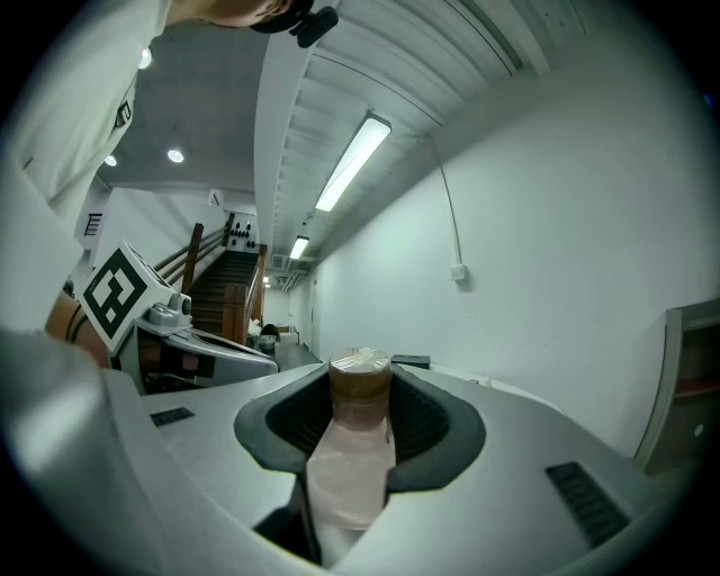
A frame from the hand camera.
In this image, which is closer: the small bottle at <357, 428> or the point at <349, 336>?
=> I'd say the small bottle at <357, 428>.
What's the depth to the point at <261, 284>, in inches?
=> It's roughly 130.7 inches from the lens.
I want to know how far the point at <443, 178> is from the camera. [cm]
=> It's about 108.2 centimeters away.
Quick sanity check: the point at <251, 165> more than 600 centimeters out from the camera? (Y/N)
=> N
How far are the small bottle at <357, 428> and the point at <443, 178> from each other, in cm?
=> They're about 147.3 centimeters apart.
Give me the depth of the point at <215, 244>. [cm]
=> Looks like 390.6 centimeters.
